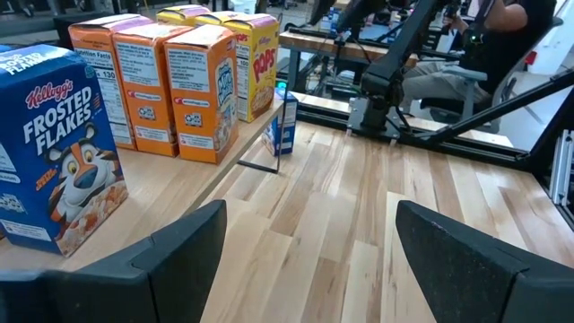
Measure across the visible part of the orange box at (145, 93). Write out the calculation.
True size ≈ 12.7 cm
Opposite edges: (139, 149), (153, 24)
Size in the image = √((153 − 139)² + (149 − 24)²) = 126 px
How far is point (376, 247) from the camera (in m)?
0.43
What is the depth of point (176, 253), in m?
0.07
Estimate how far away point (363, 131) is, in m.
0.70
